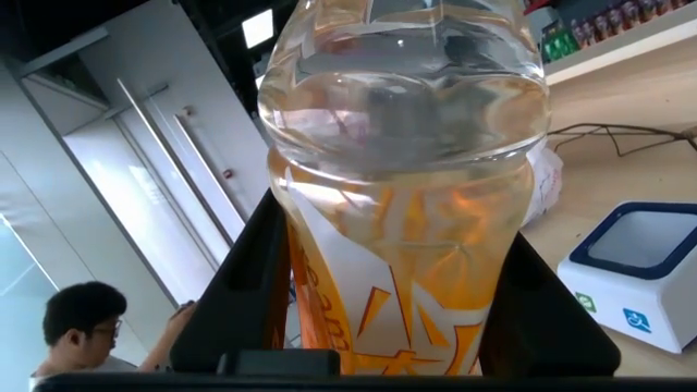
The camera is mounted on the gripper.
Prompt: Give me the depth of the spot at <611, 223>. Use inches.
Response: In this image, the depth of the spot at <611, 223> is roughly 13.8 in.

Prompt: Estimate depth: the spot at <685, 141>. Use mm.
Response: Relative to the camera, the spot at <685, 141> sits at a depth of 540 mm.

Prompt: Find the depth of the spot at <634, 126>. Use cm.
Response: From where the picture was taken, the spot at <634, 126> is about 63.3 cm away.

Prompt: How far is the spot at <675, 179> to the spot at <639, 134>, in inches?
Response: Measured point to point, the spot at <675, 179> and the spot at <639, 134> are 8.1 in apart.

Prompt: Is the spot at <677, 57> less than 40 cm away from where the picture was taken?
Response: no

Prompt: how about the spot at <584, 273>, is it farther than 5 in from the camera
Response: yes

